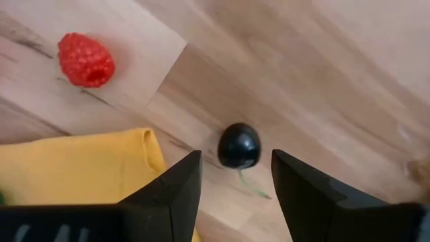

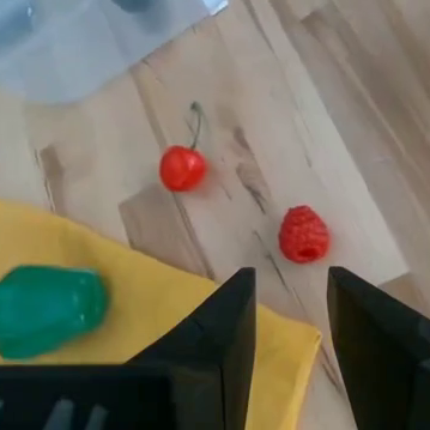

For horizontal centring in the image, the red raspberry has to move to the left.
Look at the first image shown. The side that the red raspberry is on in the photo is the left.
